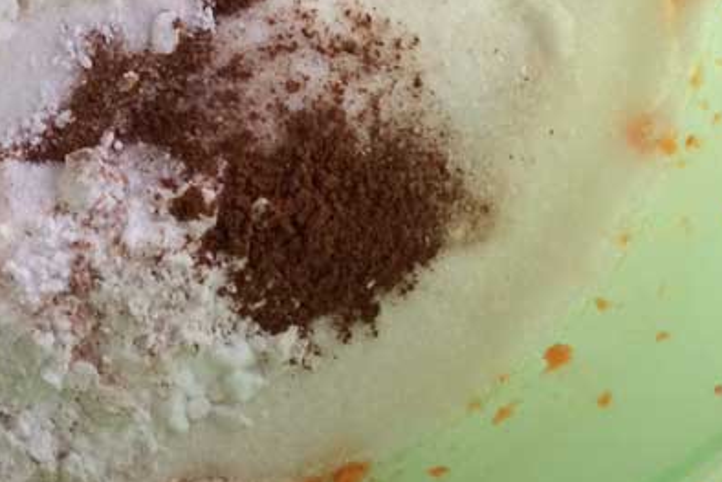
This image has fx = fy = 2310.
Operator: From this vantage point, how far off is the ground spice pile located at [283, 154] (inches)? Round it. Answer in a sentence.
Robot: The range from the camera to the ground spice pile located at [283, 154] is 13 inches.
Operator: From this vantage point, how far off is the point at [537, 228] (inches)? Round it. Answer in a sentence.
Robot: The range from the camera to the point at [537, 228] is 14 inches.
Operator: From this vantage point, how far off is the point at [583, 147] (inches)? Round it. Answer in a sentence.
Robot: The range from the camera to the point at [583, 147] is 14 inches.
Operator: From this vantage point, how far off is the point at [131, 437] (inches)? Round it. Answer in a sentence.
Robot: The range from the camera to the point at [131, 437] is 13 inches.
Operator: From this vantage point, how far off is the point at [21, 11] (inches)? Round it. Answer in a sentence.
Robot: The range from the camera to the point at [21, 11] is 13 inches.
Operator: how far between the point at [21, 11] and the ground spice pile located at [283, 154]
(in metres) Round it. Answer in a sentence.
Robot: In the real scene, the point at [21, 11] and the ground spice pile located at [283, 154] are separated by 0.04 metres, point to point.
